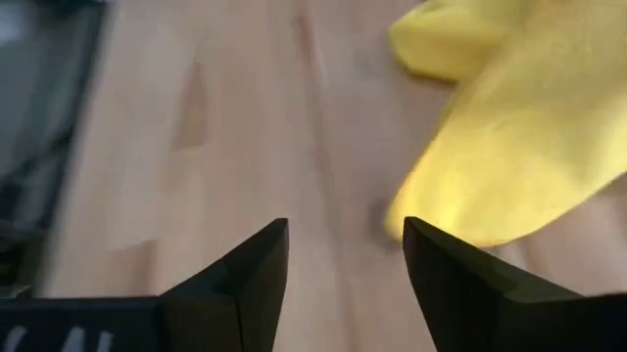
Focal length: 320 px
The arm's lateral step to align the jaws with the yellow microfiber towel at (x=525, y=152) is 8.9 cm right.
Along the tool axis, the yellow microfiber towel at (x=525, y=152) sits beyond the tool tip by 5.1 cm.
